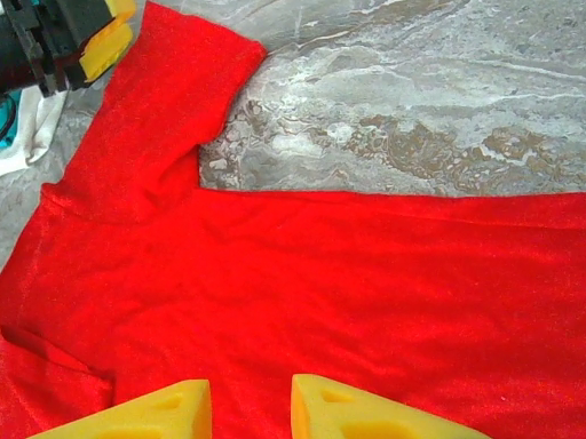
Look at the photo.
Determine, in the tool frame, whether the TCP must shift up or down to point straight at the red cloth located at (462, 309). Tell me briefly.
Shift down.
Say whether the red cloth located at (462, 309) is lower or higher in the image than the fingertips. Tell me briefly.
In the image, the red cloth located at (462, 309) appears higher than the fingertips.
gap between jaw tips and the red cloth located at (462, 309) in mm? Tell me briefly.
The red cloth lies roughly 146 millimetres from the fingertips.
